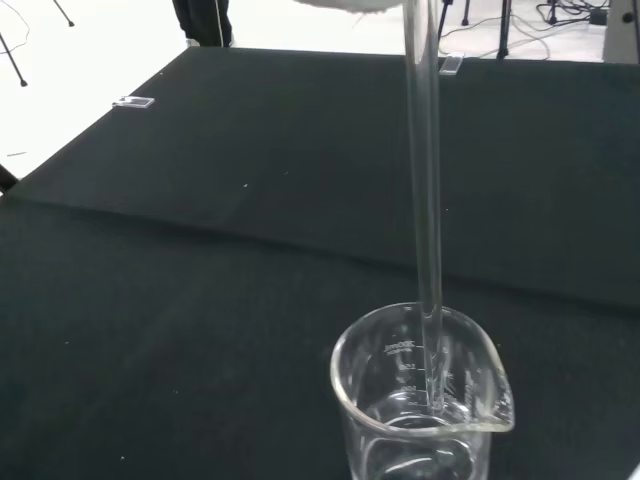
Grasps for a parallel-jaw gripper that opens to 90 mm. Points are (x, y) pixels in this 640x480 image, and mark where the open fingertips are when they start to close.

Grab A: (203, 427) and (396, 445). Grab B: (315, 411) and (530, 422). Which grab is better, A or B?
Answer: B

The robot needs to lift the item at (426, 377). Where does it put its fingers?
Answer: [[314, 405], [529, 407]]

